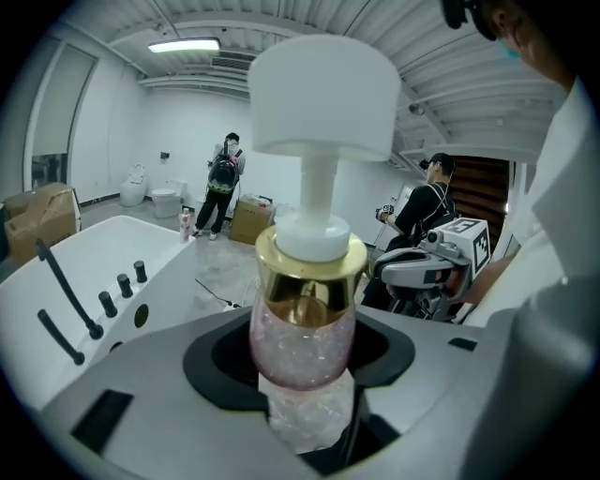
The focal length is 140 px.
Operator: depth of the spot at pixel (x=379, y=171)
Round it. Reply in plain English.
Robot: The range from the camera to the spot at pixel (x=379, y=171) is 296 centimeters.
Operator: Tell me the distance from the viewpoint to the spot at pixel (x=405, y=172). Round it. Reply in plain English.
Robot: Seen from the camera, the spot at pixel (x=405, y=172) lies at a depth of 310 centimeters.
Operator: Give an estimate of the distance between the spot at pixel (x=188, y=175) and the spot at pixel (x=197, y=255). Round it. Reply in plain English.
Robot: From the spot at pixel (x=188, y=175) to the spot at pixel (x=197, y=255) it is 192 centimeters.
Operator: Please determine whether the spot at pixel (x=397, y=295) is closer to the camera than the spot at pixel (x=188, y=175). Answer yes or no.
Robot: Yes
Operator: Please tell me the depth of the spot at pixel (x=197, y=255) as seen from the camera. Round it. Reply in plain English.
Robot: Measured from the camera, the spot at pixel (x=197, y=255) is 149 centimeters away.
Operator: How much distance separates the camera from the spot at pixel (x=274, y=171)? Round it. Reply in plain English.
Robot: The depth at the spot at pixel (x=274, y=171) is 260 centimeters.
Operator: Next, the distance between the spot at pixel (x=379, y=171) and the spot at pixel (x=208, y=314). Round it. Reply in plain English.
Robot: The actual distance between the spot at pixel (x=379, y=171) and the spot at pixel (x=208, y=314) is close to 401 centimeters.
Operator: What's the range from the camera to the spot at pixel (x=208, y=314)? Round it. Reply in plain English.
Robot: The distance from the camera to the spot at pixel (x=208, y=314) is 93 centimeters.
